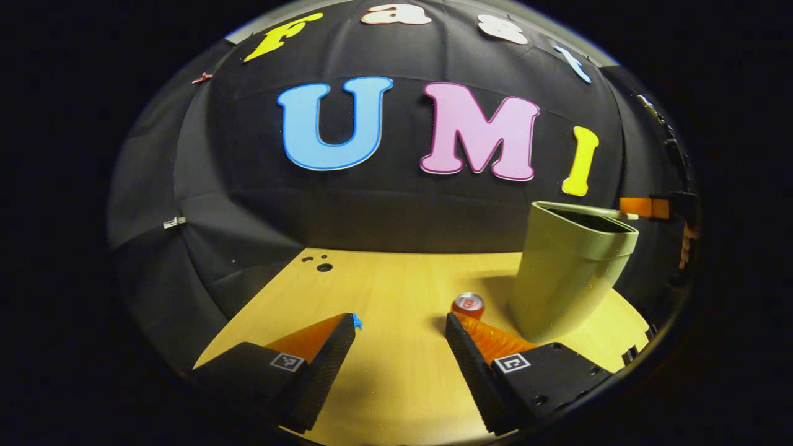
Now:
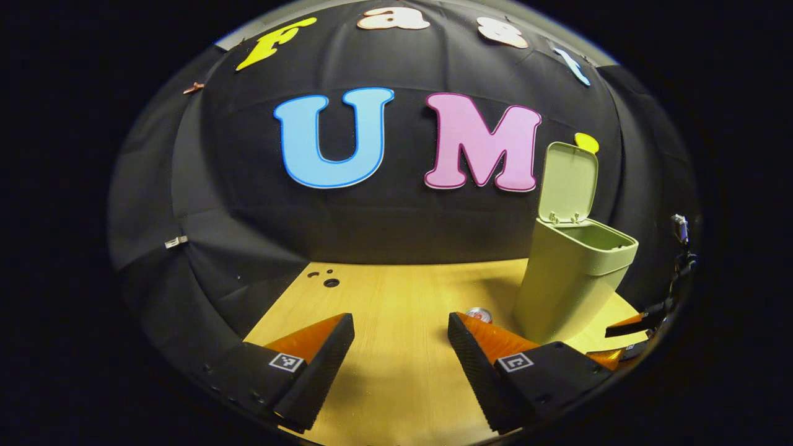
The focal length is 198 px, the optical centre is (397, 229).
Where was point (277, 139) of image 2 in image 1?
[279, 124]
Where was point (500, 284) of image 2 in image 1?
[495, 274]
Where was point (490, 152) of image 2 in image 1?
[487, 140]
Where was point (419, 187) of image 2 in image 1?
[415, 172]
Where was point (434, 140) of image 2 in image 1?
[431, 127]
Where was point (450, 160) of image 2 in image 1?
[447, 146]
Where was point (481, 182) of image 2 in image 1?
[477, 169]
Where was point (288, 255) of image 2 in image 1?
[283, 240]
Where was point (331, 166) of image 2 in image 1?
[329, 149]
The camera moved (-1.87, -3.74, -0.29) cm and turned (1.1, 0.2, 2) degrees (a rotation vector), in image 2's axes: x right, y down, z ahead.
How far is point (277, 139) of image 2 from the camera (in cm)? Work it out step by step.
In image 1: (279, 124)
Lens distortion: too large to triangulate
Estimated depth: about 43.8 cm
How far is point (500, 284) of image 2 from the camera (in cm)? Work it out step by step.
In image 1: (495, 274)
Lens distortion: too large to triangulate
Estimated depth: about 55.4 cm
